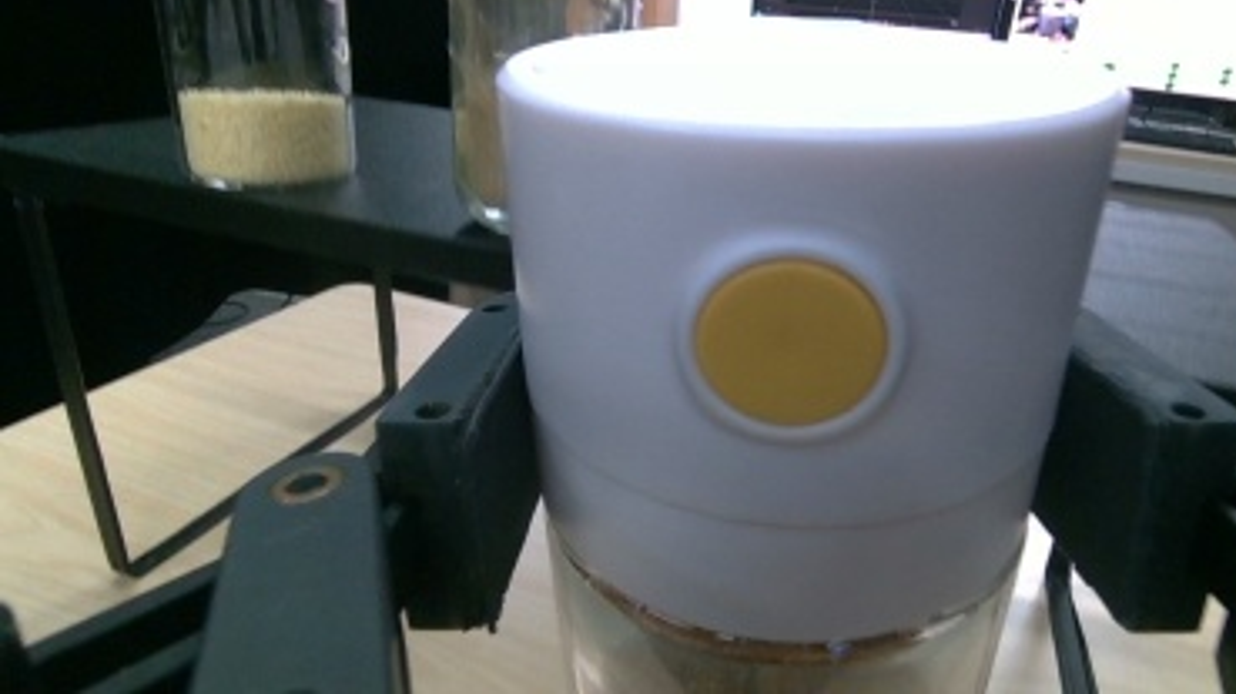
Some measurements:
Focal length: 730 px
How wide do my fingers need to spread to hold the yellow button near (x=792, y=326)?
1.5 cm
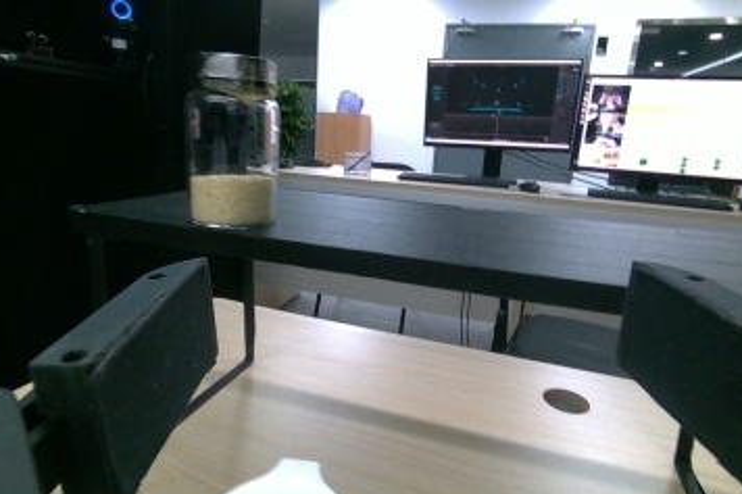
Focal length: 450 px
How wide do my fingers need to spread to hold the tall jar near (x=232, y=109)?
5.7 cm
